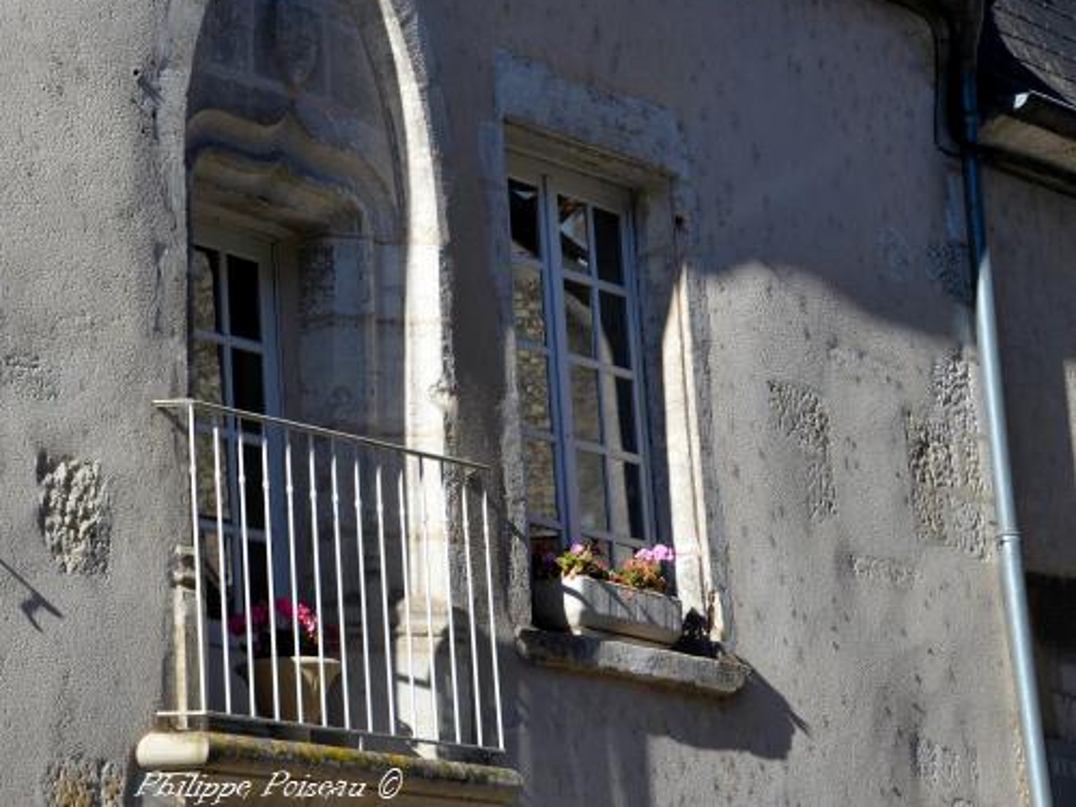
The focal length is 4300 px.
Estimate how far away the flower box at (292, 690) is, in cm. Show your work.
Opposite edges: (252, 674), (340, 674)
Actual size: about 22.1 cm
Size in pixels = 340 - 252 = 88 px
Depth = focal length * actual size / size in pixels = 4300 * 22.1 / 88 = 1079.9 cm
